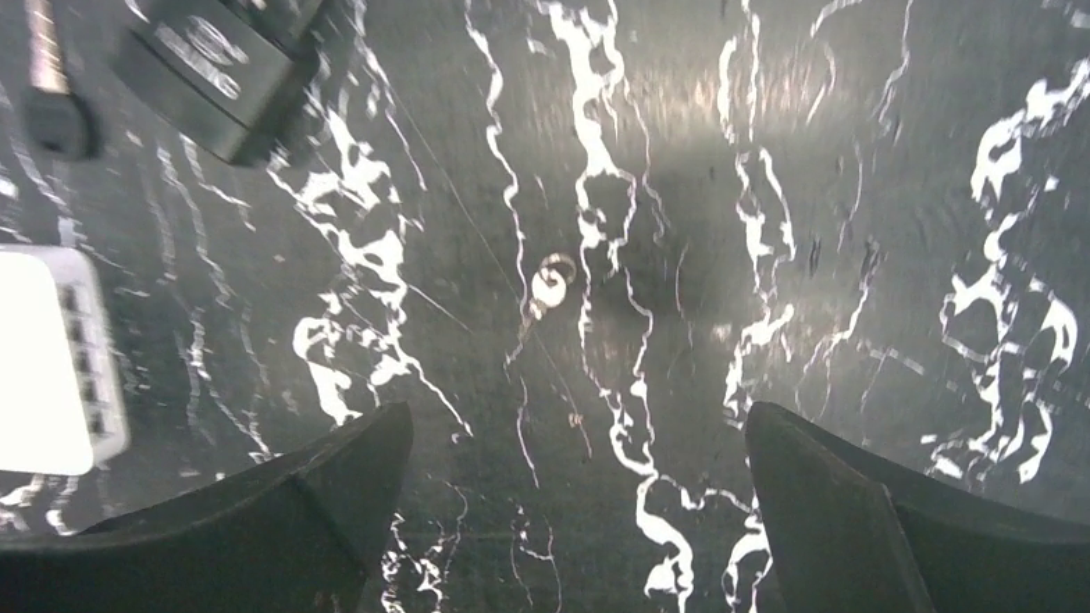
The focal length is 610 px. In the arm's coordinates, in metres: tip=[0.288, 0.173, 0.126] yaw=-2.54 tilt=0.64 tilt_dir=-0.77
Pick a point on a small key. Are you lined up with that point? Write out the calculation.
Small key: pixel (57, 114)
Spot straight below the gripper: (600, 317)
Error right in the image ≈ -0.225 m
Error up in the image ≈ 0.083 m
Image right, in the arm's axes = (cos(yaw), sin(yaw)) = (cos(-2.54), sin(-2.54)) = (-0.824, -0.566)
Image up, in the arm's axes = (-sin(yaw), cos(yaw)) = (0.566, -0.824)
Move = error right · image right + error up · image up = -0.225 · (-0.824, -0.566) + 0.083 · (0.566, -0.824) = (0.232, 0.059) m
Goal = tip + move = (0.288, 0.173) + (0.232, 0.059) = (0.520, 0.232) m
Length of the move = √(0.232² + 0.059²) = 0.239 m
Lined up (within 0.02 m)? 0.239 ≥ 0.02, so no
